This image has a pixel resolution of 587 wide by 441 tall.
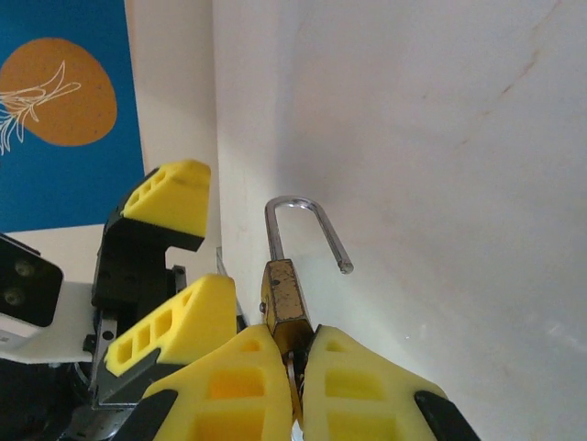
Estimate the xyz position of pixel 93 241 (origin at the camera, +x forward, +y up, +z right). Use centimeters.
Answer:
(66.0, -3.8, -36.6)

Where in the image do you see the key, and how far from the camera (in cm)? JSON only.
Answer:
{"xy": [294, 372], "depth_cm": 7.1}

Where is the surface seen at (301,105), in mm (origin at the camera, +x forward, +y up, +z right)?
(261, 83, 7)

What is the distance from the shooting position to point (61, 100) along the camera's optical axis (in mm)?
563

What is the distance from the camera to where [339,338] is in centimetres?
8.4

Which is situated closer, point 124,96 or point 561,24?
point 561,24

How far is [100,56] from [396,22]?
0.56 meters

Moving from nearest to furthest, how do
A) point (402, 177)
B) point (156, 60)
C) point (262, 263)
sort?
point (402, 177), point (262, 263), point (156, 60)

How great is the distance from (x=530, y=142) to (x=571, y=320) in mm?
51

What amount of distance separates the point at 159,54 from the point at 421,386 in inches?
25.41

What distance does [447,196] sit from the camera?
0.450 ft

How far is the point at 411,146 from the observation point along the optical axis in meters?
0.15

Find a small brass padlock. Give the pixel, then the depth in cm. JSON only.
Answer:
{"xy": [283, 299], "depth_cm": 9.0}

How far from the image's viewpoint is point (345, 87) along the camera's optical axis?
0.658 feet

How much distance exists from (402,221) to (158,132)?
564mm

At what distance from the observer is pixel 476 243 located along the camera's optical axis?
0.415 ft

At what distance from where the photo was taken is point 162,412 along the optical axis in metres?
0.06

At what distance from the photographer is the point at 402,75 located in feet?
0.51

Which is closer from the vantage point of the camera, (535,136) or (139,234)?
(535,136)
